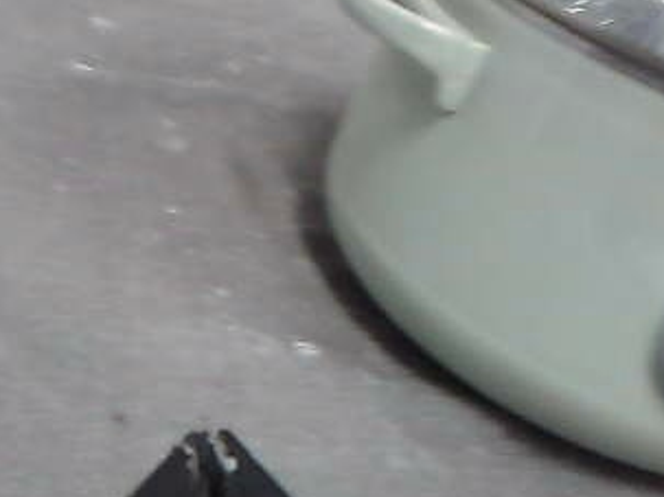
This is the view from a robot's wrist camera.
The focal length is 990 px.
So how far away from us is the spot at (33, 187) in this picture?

Roughly 40.3 centimetres.

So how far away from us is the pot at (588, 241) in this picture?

Roughly 32.8 centimetres.

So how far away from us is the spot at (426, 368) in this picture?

Roughly 38.8 centimetres.

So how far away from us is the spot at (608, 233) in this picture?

Roughly 32.4 centimetres.

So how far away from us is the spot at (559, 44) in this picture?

Roughly 32.0 centimetres.

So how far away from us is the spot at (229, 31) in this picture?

Roughly 62.4 centimetres.

